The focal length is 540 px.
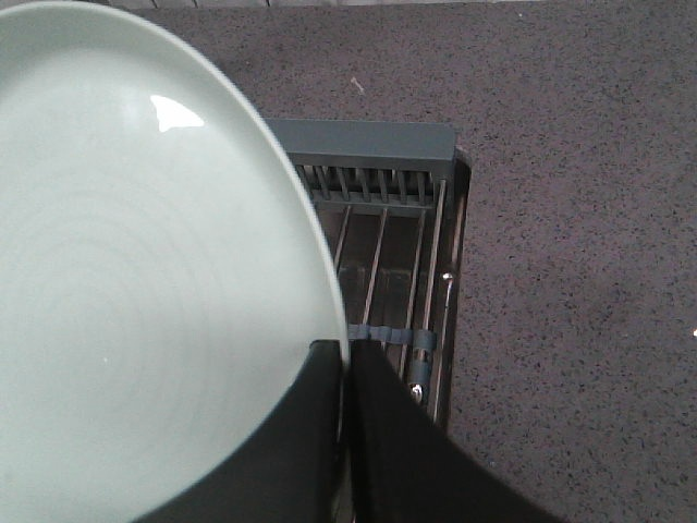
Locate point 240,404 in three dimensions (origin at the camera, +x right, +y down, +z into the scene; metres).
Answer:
(-0.030, 0.044, 0.148)

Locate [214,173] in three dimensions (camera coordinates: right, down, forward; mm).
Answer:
(-37, -20, 150)

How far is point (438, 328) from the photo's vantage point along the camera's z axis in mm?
357

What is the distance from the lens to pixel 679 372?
0.308 meters

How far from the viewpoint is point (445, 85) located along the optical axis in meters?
0.461

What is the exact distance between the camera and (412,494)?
6.4 cm

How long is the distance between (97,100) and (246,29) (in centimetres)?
43.1

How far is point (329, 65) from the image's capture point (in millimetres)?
500

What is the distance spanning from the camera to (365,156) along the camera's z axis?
1.413ft

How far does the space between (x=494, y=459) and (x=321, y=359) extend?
23.7cm

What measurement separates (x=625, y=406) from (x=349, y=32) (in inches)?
15.63

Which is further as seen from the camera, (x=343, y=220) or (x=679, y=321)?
(x=343, y=220)

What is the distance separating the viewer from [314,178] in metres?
0.479

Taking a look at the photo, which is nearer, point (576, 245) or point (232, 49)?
point (576, 245)

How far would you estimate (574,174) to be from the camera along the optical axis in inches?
15.38

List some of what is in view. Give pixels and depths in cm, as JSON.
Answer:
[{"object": "plate", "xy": [142, 294], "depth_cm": 15.6}]

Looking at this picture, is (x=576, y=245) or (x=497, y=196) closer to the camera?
(x=576, y=245)

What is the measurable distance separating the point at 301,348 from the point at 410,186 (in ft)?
1.108
